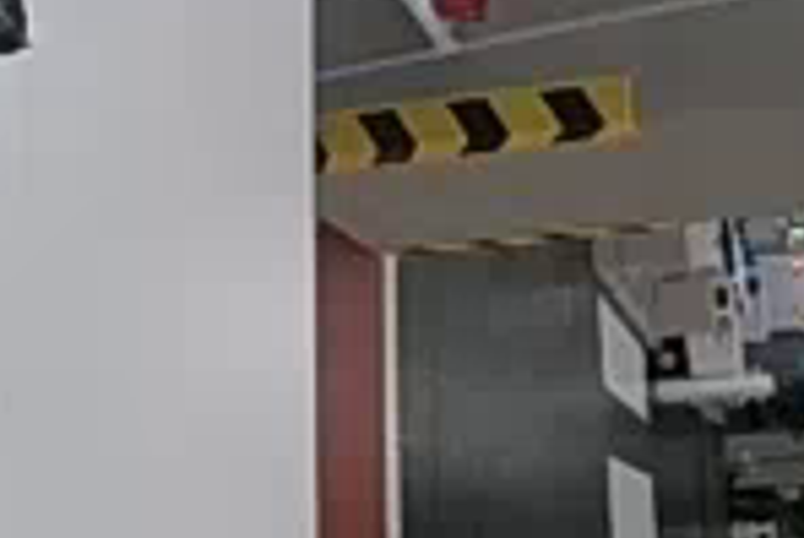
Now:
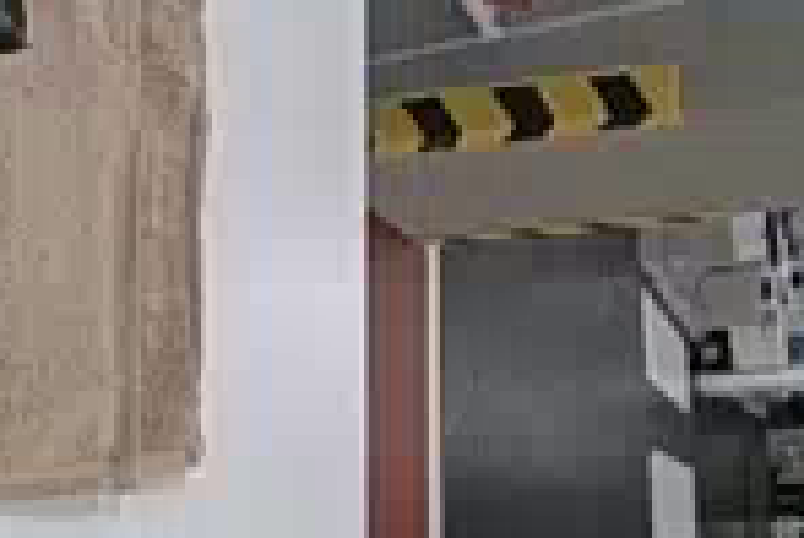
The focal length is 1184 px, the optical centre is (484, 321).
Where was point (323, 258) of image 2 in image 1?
[272, 279]
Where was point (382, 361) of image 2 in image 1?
[340, 372]
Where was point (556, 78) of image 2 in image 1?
[510, 92]
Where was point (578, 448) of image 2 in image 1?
[535, 455]
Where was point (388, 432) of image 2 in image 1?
[346, 443]
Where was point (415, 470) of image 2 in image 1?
[373, 480]
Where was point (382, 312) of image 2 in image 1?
[339, 323]
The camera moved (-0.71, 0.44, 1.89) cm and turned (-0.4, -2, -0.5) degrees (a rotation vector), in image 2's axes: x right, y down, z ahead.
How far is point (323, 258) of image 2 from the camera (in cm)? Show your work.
Match in image 1: (272, 279)
Lens distortion: small
With the camera's turn undone = (272, 279) rotated by (0.4, 2, 0.5) degrees = (315, 269)
Parallax in y = 269 - 258 = 11 px
Pixels from centre = 269 - 321 = -52 px
Depth = (focal length × move down - pixels from centre × move ahead) / parallax = (1184 × 0.44 - (-52) × 1.89) / 11 = (520.96 - (-98.28)) / 11 = 619.24 / 11 = 56.3 cm
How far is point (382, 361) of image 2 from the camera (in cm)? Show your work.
Match in image 1: (340, 372)
Lens distortion: small
With the camera's turn undone = (340, 372) rotated by (0.4, 2, 0.5) degrees = (381, 362)
Parallax in x = 381 - 382 = -1 px, too small to triangulate
Depth ≈ 289.2 cm
